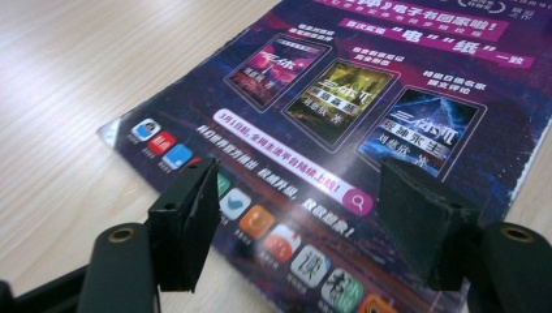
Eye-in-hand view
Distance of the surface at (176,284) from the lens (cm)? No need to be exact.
I'd estimate 7 centimetres.

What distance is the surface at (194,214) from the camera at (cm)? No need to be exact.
7 centimetres, roughly.

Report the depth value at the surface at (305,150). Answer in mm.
It's roughly 145 millimetres from the lens.

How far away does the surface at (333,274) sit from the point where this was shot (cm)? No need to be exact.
I'd estimate 11 centimetres.

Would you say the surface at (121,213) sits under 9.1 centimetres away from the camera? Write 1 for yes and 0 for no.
0

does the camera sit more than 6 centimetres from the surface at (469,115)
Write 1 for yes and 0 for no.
1

